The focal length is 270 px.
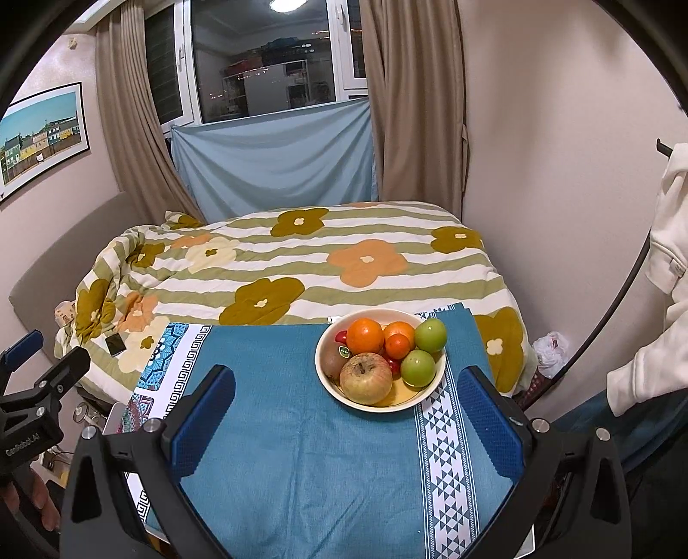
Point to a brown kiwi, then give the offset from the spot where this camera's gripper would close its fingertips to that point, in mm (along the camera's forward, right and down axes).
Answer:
(331, 361), offset (247, -20, 61)

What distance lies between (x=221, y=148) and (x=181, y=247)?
705 mm

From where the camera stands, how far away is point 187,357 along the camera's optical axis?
0.447 meters

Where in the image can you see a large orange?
(364, 336)

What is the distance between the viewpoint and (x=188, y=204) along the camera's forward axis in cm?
148.3

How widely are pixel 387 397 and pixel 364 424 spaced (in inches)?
2.09

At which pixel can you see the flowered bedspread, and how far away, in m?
(301,258), 1.006 m

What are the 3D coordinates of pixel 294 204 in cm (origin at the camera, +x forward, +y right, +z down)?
(161.6, -32.2, -57.8)

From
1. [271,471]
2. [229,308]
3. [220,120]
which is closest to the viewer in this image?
[271,471]

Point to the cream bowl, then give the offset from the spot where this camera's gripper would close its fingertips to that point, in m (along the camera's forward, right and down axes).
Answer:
(329, 387), offset (0.226, -0.022, 0.094)

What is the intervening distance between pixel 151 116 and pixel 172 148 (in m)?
0.300

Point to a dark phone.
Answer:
(115, 345)

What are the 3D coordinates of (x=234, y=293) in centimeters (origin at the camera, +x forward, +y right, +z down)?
(89.5, -39.5, -0.2)

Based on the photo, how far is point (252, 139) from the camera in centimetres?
132.7

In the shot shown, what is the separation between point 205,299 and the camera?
2.929 feet

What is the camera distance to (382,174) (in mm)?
1408

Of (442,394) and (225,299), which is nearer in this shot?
(442,394)

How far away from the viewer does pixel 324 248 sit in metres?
1.047

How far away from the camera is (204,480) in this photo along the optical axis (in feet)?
0.882

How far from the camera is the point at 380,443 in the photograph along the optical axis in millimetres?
314

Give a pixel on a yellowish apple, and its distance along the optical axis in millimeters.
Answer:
(366, 378), 324 millimeters

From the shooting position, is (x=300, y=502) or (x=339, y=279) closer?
(x=300, y=502)

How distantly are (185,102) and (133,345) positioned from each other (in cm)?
145.2
